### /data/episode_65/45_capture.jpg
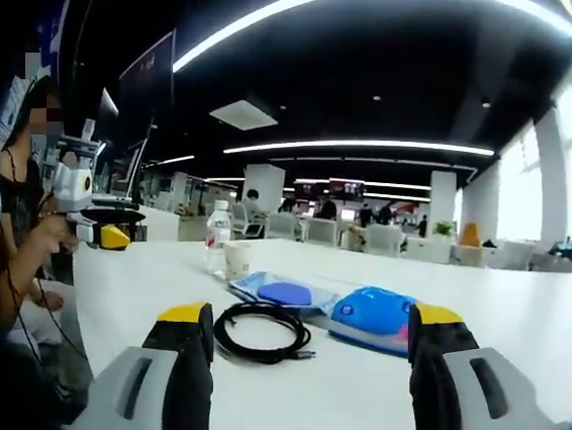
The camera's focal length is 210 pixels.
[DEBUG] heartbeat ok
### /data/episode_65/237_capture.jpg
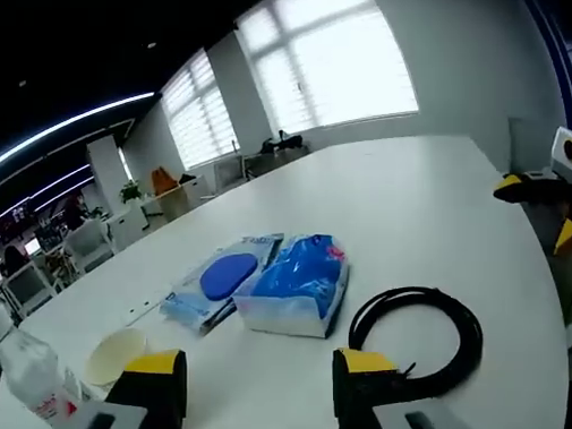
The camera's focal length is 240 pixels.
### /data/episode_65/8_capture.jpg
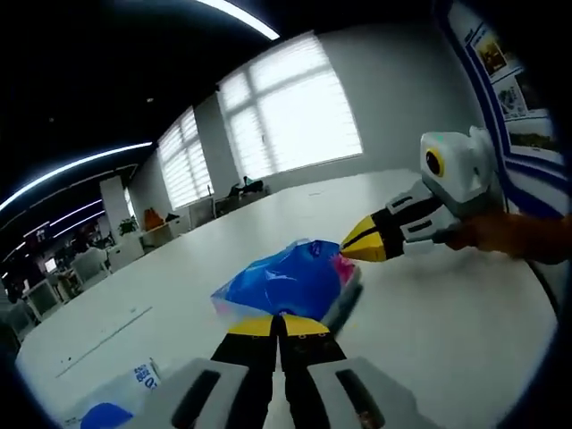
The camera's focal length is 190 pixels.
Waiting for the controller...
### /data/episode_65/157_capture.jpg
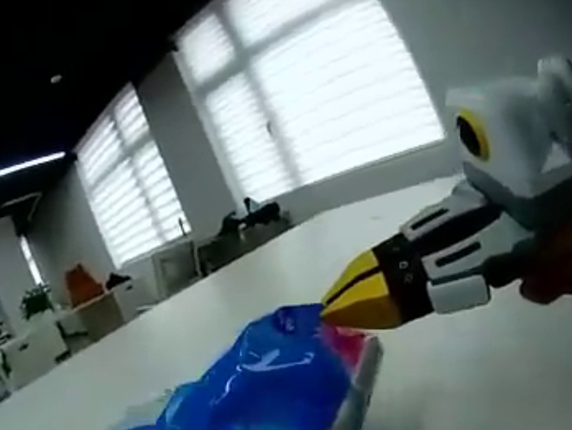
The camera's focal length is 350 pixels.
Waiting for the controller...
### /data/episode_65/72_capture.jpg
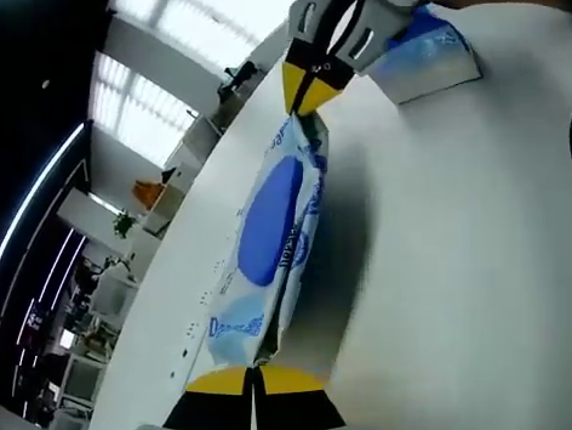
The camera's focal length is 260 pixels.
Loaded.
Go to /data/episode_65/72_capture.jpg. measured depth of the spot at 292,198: 0.18 m
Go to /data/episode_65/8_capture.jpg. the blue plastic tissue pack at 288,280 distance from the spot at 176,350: 0.16 m
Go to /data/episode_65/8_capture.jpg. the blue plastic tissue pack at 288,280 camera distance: 0.15 m
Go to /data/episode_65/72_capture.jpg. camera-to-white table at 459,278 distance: 0.10 m
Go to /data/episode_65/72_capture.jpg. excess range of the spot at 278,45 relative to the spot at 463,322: 1.97 m
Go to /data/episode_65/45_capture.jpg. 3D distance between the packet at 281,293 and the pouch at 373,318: 0.19 m
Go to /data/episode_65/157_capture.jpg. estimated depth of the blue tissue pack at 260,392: 0.13 m
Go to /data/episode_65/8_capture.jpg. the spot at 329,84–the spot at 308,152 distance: 0.96 m
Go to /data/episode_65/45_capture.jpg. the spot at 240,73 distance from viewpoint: 2.69 m
